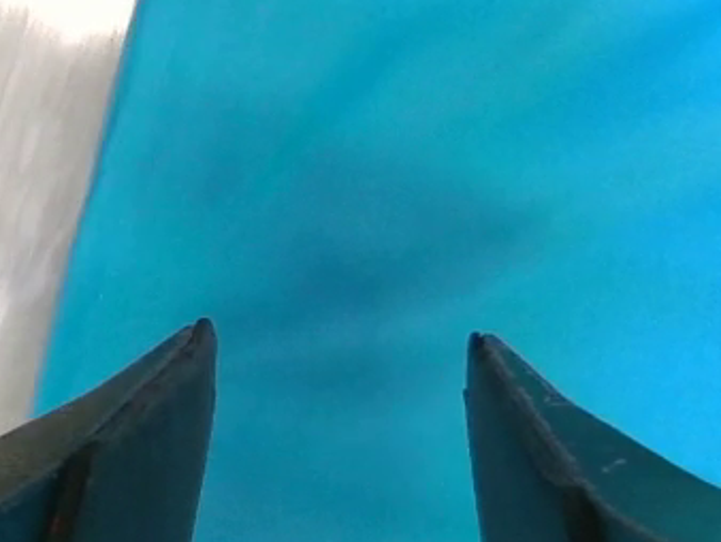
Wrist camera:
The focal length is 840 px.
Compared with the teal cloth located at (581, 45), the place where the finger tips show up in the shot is lower.
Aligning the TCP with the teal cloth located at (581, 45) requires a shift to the right.
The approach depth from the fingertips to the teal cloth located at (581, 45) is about 11.6 cm.
